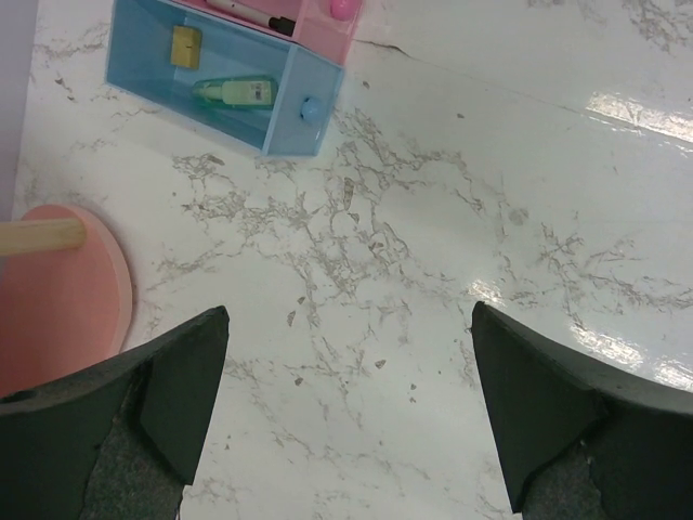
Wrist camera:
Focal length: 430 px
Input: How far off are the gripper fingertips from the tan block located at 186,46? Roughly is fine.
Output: About 33 centimeters.
